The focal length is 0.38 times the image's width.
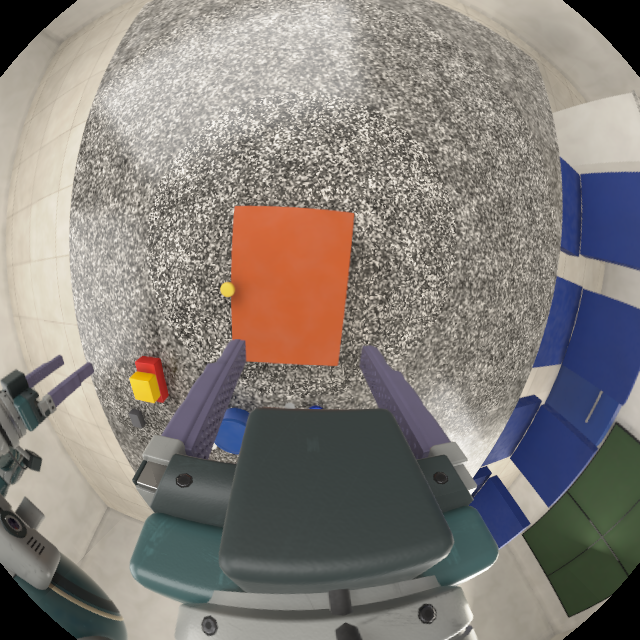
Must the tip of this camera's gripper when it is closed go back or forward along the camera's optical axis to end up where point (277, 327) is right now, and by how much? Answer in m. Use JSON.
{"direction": "forward", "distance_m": 0.174}

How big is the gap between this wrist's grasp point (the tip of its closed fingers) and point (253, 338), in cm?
19.6

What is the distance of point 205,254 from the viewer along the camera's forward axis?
0.354 metres

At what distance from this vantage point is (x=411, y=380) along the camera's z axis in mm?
458

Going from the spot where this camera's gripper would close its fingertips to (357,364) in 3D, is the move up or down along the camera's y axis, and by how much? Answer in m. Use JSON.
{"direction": "down", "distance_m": 0.058}

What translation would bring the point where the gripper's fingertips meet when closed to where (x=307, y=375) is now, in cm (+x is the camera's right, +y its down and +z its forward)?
(-1.2, 7.8, 26.8)

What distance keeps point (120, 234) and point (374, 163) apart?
0.470 metres

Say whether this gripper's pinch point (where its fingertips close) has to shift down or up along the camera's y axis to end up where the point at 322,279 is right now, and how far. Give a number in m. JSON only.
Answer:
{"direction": "up", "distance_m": 0.079}

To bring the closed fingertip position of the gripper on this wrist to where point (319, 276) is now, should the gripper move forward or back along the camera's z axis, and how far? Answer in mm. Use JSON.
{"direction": "forward", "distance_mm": 157}

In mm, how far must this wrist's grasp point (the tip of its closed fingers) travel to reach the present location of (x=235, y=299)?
197

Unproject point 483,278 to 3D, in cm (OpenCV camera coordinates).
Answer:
(32.7, -8.3, 40.3)

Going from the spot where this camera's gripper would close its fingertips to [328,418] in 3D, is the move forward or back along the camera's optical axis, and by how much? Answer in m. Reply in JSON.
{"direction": "back", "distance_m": 0.121}

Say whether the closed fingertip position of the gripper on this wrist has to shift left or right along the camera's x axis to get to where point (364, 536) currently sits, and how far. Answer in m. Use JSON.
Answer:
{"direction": "right", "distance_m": 0.017}

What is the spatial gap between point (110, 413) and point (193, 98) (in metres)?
0.748

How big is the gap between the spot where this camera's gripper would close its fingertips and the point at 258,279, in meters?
0.185

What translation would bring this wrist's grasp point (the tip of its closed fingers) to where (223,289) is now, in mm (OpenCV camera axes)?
(-116, -64, 133)

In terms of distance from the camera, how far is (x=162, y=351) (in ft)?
1.309

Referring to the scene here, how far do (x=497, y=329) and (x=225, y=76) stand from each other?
2.473 ft

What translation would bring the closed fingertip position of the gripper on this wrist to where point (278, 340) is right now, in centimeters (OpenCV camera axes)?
(-4.9, 0.6, 18.1)

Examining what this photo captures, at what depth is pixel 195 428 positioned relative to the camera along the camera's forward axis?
0.075m
